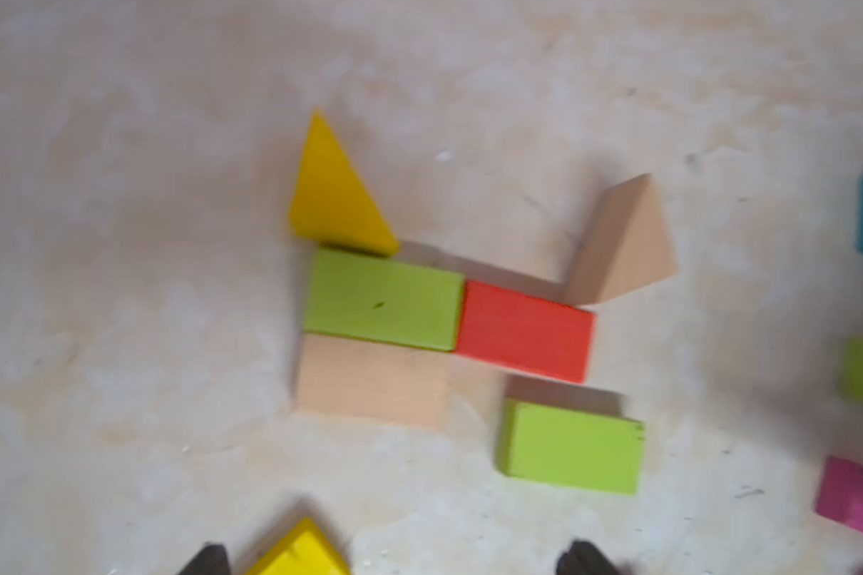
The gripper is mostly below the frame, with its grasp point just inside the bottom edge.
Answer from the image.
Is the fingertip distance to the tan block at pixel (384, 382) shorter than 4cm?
Nope

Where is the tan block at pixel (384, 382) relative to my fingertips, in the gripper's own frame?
0.4cm left; 2.3cm down; 9.1cm forward

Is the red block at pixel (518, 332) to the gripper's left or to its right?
Right

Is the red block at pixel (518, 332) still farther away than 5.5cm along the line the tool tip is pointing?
Yep

